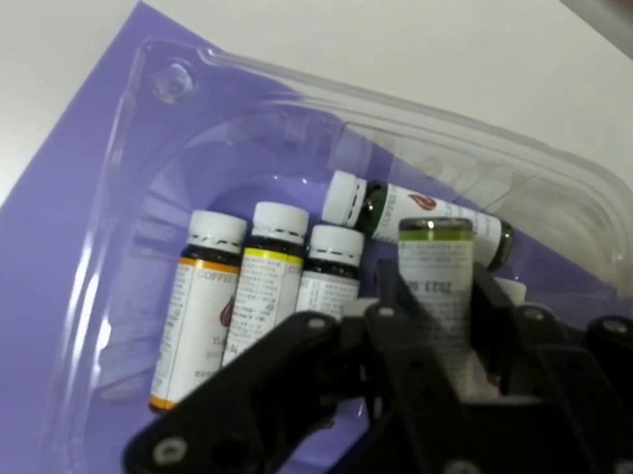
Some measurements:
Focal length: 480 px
### How far into the scene is pixel 183,351, counting from the camera? Round it.
about 18 cm

### Tell me the distance from the camera to pixel 435,286. Round it.
about 15 cm

### How far back from the lens is pixel 583,257? Round it.
about 22 cm

